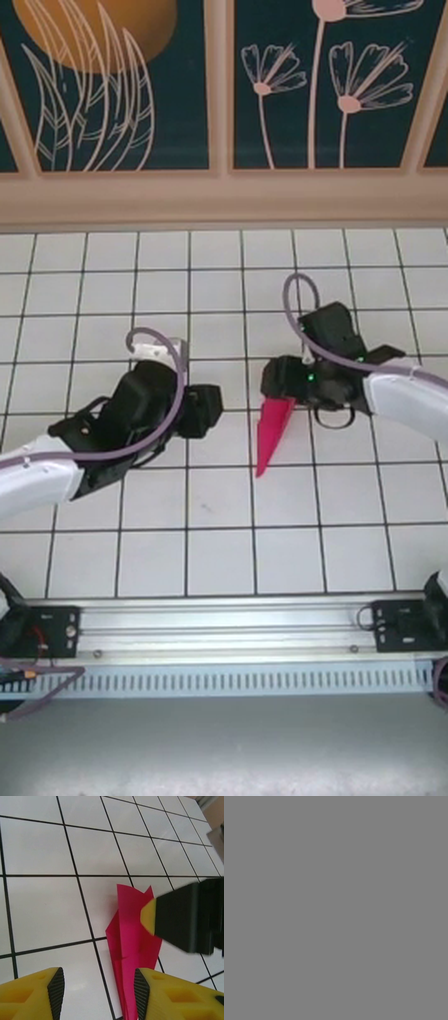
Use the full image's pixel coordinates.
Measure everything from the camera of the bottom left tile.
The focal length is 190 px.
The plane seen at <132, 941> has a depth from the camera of 25.2 centimetres.
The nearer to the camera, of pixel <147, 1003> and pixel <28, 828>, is pixel <147, 1003>.
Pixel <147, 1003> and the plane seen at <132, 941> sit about 18.0 centimetres from each other.
